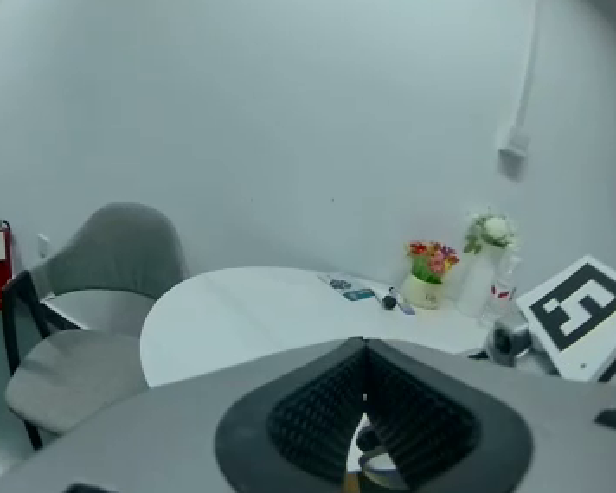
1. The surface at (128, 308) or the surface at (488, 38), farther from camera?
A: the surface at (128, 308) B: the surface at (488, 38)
A
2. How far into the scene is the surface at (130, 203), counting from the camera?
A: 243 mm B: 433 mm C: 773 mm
C
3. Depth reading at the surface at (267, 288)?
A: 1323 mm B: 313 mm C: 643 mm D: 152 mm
C
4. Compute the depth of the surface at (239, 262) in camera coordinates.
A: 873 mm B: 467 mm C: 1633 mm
A
